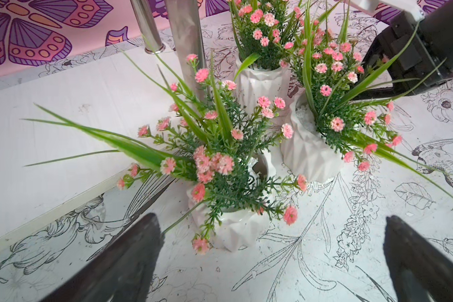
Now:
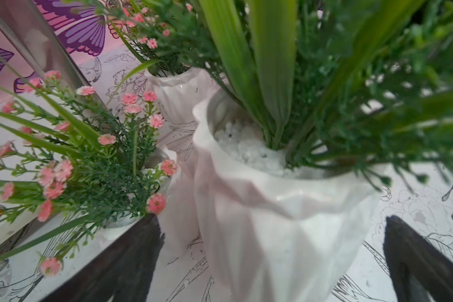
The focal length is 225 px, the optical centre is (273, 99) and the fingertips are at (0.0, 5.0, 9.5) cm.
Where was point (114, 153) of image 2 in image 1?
[236, 146]
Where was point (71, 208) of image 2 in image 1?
[211, 194]
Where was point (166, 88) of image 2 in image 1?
[253, 80]
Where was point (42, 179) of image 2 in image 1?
[201, 164]
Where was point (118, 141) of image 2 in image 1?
[244, 137]
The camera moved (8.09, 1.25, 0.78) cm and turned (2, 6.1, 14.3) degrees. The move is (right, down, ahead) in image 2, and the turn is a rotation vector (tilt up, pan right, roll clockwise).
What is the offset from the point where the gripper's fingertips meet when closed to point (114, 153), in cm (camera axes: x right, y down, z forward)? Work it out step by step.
In image 1: (236, 146)
Lens distortion: small
Without the rotation = (236, 146) rotated by (-2, -6.1, -14.3) degrees = (225, 166)
Parallax in x = 225 − 114 = 111 px
Pixels from centre = 225 − 273 = -48 px
Depth = (focal length × move right − pixels from centre × move ahead) / parallax = (225 × 8.09 − (-48) × 0.78) / 111 = (1820.25 − (-37.44)) / 111 = 1857.69 / 111 = 16.7 cm
Right of the camera ≈ -11.8 cm
Down from the camera ≈ 3.8 cm
Offset = (right, down, depth) − fingertips = (-11.8, 3.8, 16.7) − (0.0, 5.0, 9.5) = (-11.8, -1.2, 7.2) cm
Would the fingertips close on that exact spot? no
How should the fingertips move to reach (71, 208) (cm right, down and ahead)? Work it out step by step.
In image 1: (211, 194)
Lens distortion: small
Without the rotation = (211, 194) rotated by (-2, -6.1, -14.3) degrees = (211, 223)
Parallax in x = 211 − 71 = 140 px
Pixels from centre = 211 − 273 = -62 px
Depth = (focal length × move right − pixels from centre × move ahead) / parallax = (225 × 8.09 − (-62) × 0.78) / 140 = (1820.25 − (-48.36)) / 140 = 1868.61 / 140 = 13.3 cm
Right of the camera ≈ -11.9 cm
Down from the camera ≈ 6.1 cm
Offset = (right, down, depth) − fingertips = (-11.9, 6.1, 13.3) − (0.0, 5.0, 9.5) = (-11.9, 1.1, 3.8) cm
Would the fingertips close on that exact spot? no
